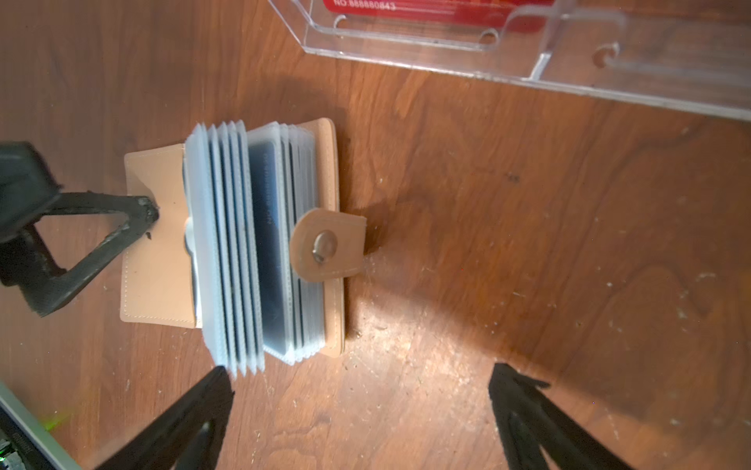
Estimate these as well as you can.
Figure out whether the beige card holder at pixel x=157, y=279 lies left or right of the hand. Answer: left
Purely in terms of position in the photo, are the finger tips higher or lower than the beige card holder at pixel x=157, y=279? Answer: lower
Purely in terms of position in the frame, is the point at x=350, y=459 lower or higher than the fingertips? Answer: lower
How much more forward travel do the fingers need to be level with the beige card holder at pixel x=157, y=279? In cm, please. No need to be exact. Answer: 8
